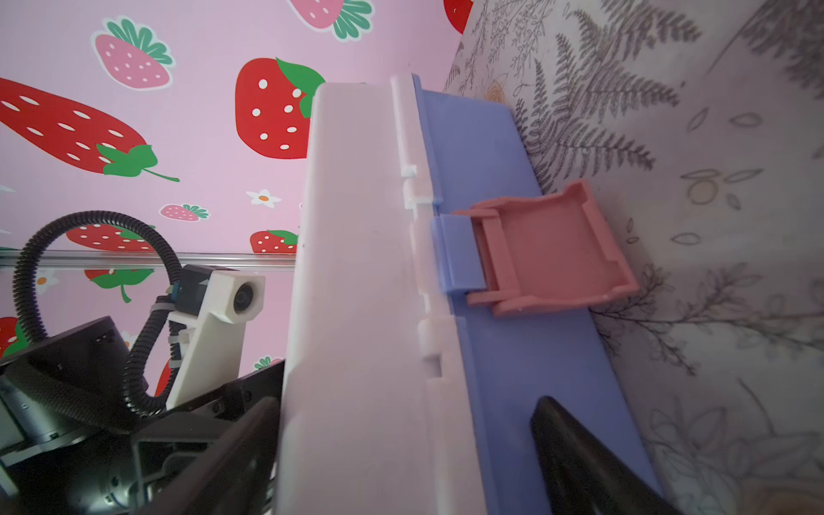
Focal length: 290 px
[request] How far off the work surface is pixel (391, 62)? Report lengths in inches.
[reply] Around 2.3 inches
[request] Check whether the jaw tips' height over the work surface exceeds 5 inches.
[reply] No
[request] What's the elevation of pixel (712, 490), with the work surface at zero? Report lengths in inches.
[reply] Around 0.0 inches
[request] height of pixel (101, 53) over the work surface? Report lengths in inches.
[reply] Around 15.0 inches
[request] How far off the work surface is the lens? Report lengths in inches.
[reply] Around 4.2 inches
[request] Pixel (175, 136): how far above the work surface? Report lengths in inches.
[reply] Around 14.2 inches
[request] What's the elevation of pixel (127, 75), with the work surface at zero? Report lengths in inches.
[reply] Around 14.5 inches
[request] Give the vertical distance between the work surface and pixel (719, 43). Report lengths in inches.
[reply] Around 0.0 inches
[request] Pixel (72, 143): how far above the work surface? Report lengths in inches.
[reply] Around 20.1 inches
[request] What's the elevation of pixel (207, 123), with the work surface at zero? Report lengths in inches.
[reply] Around 12.1 inches
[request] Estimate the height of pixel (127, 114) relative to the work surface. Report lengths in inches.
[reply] Around 15.9 inches
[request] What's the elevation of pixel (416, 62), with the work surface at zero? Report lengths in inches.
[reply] Around 1.1 inches
